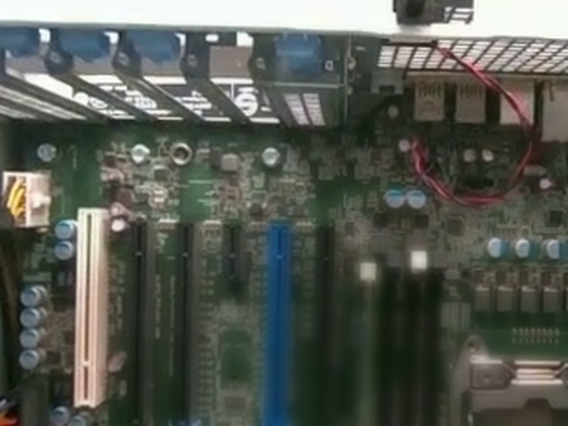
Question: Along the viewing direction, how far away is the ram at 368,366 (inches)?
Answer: 12.7

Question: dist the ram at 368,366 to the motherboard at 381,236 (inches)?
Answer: 2.3

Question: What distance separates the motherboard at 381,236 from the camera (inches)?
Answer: 12.6

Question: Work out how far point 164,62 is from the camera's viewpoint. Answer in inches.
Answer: 8.8

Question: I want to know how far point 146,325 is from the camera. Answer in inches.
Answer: 12.8

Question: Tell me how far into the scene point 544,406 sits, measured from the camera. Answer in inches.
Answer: 12.4

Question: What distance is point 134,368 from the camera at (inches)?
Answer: 12.8

